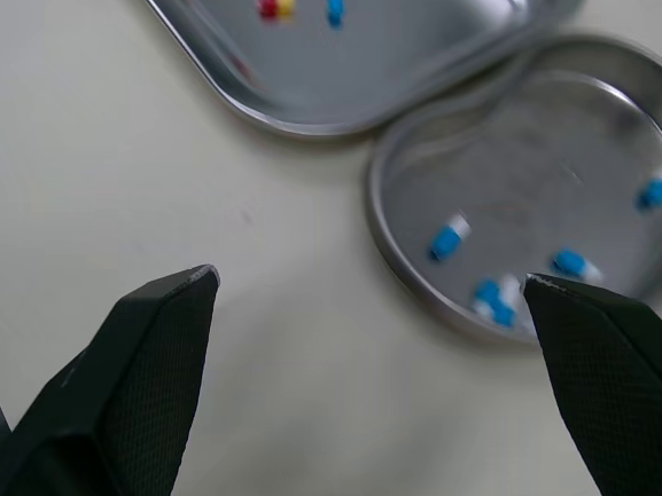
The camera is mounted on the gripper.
In the real scene, the surface at <272, 135> and the surface at <132, 26> are separated by 9.2 centimeters, point to point.
The range from the camera to the surface at <149, 31> is 21.5 centimeters.
The z-distance from the camera to the surface at <508, 110> is 21.8 centimeters.
The distance from the camera to the surface at <132, 26> comes out to 21.5 centimeters.
Taking depth into account, the surface at <508, 110> and the surface at <149, 31> are 17.7 centimeters apart.
From where the picture was taken, the surface at <272, 135> is about 19.6 centimeters away.
